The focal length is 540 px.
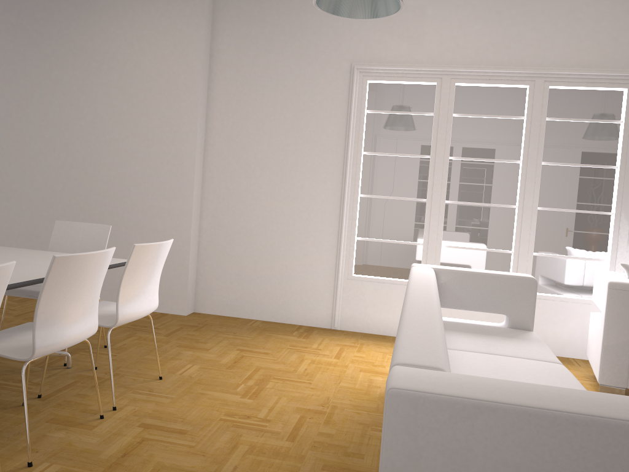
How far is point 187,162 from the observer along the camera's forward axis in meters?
5.28

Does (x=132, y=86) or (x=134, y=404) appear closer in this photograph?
(x=134, y=404)

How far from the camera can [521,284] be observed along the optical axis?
3.47m

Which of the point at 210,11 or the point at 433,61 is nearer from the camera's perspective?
the point at 433,61

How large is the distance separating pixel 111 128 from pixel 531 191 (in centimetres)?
404

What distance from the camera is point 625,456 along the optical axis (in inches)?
44.4

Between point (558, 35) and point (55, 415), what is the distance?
15.7 ft

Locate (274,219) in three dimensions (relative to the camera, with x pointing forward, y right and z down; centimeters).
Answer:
(531, -39, -5)

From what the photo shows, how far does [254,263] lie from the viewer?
537cm

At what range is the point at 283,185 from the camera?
5.28m

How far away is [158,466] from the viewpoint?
245cm

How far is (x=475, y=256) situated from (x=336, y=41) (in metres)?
2.39

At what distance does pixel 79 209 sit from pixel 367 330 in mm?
3129

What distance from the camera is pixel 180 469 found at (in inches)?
95.9

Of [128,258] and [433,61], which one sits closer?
[128,258]

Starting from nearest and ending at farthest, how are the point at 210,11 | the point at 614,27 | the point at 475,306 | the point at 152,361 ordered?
the point at 475,306 → the point at 152,361 → the point at 614,27 → the point at 210,11

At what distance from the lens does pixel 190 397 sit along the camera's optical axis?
10.7 ft

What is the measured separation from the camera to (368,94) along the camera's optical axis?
5.14 m

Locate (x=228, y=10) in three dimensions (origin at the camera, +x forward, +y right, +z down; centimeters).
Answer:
(533, -84, -209)

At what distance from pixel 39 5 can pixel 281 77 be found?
263 centimetres

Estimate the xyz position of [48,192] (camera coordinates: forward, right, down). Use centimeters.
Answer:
(559, -273, -33)

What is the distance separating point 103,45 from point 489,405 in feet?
17.6

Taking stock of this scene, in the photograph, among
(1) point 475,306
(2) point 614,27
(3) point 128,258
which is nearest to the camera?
(3) point 128,258
